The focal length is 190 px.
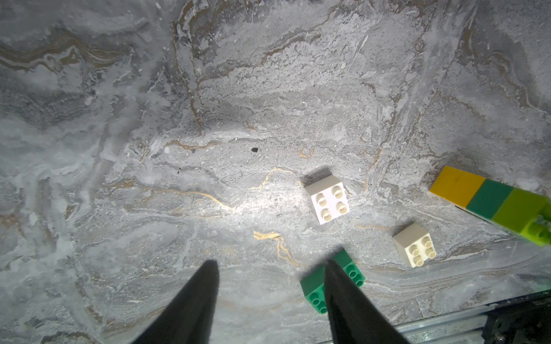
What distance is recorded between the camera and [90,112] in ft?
0.50

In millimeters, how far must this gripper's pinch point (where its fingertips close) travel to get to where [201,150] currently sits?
117

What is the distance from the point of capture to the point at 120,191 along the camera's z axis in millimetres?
170

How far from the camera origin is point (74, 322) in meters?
0.20

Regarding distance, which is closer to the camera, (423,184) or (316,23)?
(316,23)

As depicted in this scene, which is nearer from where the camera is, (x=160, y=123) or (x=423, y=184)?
(x=160, y=123)

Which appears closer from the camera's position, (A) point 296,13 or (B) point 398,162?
(A) point 296,13

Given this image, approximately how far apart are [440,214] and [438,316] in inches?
6.54

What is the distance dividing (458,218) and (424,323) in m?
0.16

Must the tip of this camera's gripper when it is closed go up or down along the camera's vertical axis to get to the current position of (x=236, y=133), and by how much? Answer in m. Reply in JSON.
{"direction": "up", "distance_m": 0.077}

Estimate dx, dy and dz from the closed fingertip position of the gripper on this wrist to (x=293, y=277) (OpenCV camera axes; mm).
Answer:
(24, 71, 129)

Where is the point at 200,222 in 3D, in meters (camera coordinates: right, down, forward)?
(-0.069, 0.052, 0.188)

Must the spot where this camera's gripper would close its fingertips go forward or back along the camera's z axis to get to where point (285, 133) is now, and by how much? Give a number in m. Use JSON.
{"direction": "forward", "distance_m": 0.083}

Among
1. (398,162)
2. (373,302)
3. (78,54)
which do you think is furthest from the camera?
(373,302)

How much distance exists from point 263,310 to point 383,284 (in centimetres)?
15.6

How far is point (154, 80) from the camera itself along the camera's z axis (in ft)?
0.50

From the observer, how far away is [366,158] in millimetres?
197

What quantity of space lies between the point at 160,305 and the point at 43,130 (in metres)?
0.18

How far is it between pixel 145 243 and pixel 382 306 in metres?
0.30

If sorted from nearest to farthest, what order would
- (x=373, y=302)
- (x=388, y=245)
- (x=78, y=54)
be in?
(x=78, y=54) → (x=388, y=245) → (x=373, y=302)

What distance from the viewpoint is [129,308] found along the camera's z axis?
0.658 ft

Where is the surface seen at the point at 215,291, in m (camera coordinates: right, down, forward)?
(-0.027, 0.056, 0.092)

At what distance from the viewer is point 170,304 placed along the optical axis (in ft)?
0.23

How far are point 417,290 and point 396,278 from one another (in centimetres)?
4.3

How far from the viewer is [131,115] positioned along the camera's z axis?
0.513ft

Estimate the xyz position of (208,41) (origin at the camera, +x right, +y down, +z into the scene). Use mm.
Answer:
(-50, -90, 151)

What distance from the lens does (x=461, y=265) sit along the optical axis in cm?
26.1
